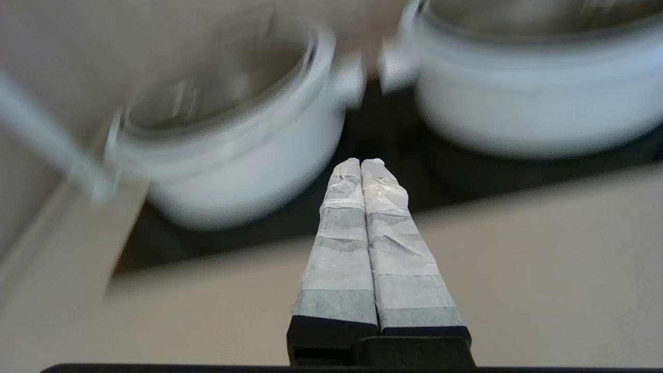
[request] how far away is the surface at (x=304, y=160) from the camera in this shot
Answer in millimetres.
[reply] Somewhere near 435 millimetres.
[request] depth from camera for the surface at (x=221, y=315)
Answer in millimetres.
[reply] The camera is 364 millimetres from the surface at (x=221, y=315).
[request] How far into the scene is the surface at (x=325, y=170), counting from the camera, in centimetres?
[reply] Looks like 47.3 centimetres.
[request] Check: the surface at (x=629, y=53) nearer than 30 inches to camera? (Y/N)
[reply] Y
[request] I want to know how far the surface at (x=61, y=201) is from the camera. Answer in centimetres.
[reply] Estimated at 61.7 centimetres.
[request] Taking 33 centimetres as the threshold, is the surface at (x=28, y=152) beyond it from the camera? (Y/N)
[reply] Y
